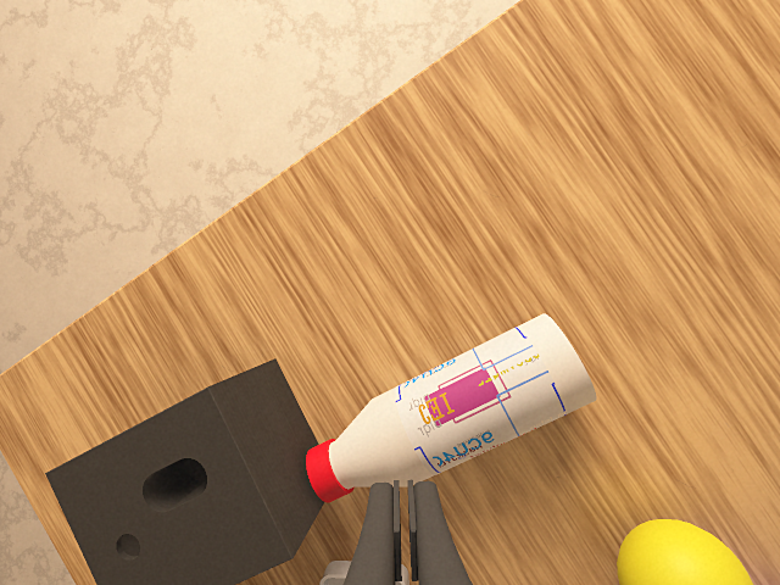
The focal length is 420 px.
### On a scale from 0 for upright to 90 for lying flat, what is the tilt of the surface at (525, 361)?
approx. 61 deg

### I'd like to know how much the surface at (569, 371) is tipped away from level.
approx. 0 deg

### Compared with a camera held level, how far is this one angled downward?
approx. 82 deg

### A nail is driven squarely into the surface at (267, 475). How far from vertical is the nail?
approx. 90 deg

